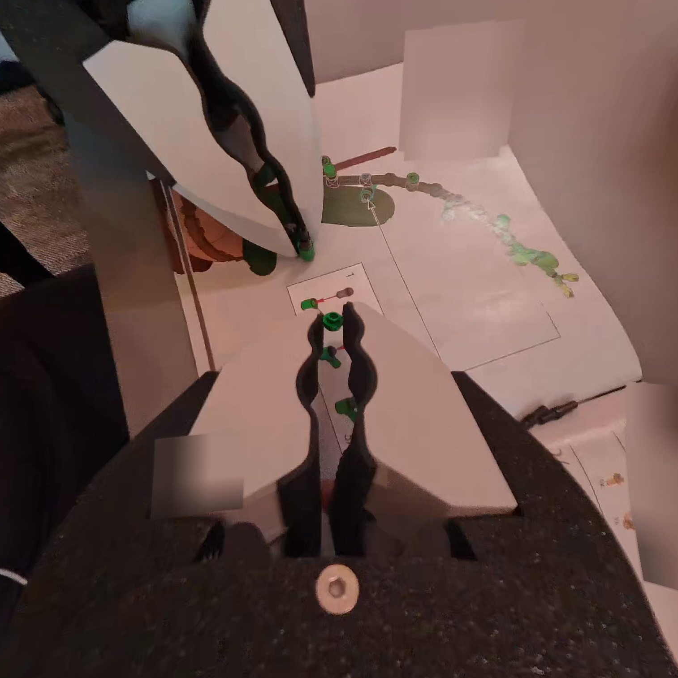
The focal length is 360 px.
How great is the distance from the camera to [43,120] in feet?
3.58

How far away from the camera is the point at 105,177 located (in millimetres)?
186

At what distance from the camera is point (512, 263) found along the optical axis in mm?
167

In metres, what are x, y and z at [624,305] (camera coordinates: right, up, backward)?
(0.127, 0.015, -0.160)

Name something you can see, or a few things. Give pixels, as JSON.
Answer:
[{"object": "small green connector", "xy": [331, 321]}]

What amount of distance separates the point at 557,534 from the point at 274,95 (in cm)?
15.3

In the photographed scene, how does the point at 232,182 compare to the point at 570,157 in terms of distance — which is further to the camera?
the point at 570,157

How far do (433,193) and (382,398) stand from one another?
0.13 m

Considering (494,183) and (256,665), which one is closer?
(256,665)

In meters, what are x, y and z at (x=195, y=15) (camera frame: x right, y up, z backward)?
(-0.052, 0.118, -0.133)

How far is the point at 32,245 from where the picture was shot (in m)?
0.97

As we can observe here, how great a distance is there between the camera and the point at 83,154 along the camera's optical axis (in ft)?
0.62

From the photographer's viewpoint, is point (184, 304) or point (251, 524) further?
point (184, 304)

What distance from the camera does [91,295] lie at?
308 mm

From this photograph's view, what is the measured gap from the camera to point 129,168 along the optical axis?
187 millimetres

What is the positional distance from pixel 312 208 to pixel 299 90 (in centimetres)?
4.2

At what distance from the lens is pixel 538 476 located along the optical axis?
0.07 meters

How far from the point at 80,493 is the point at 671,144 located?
408mm
